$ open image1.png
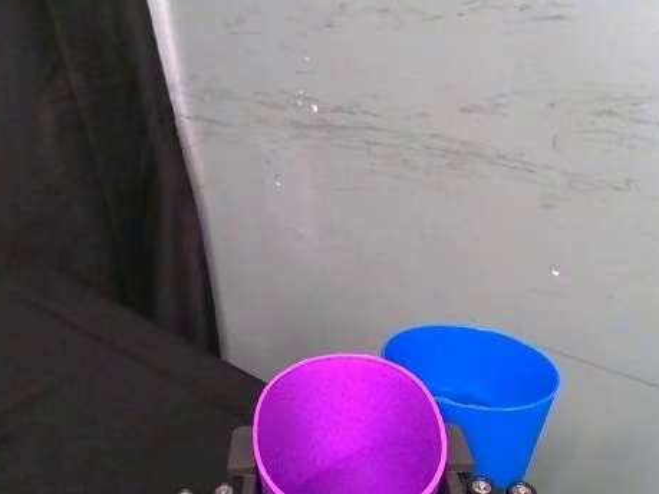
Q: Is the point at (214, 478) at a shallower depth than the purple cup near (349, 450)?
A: no
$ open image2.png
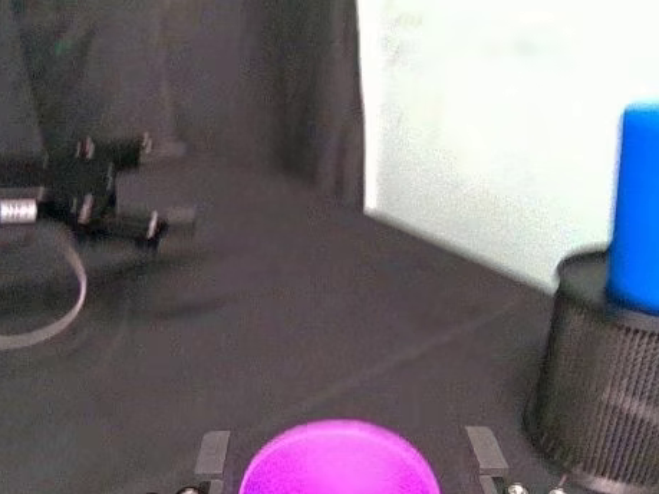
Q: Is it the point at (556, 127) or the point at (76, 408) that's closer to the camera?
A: the point at (76, 408)
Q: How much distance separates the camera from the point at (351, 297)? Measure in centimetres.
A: 46.1 cm
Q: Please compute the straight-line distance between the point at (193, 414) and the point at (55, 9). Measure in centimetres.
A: 61.9 cm
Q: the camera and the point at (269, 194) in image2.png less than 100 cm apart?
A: yes
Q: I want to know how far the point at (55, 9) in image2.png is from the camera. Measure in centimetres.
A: 71.3 cm
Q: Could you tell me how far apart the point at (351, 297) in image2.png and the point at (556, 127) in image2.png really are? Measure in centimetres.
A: 43.2 cm
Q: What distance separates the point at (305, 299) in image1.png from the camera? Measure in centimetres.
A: 85.9 cm
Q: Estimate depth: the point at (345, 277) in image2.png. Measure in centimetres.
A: 49.4 cm
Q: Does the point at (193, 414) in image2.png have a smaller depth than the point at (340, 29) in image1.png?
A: yes
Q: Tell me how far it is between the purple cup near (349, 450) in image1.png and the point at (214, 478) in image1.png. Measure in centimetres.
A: 25.6 cm
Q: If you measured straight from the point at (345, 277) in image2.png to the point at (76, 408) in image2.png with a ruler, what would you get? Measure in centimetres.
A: 24.3 cm
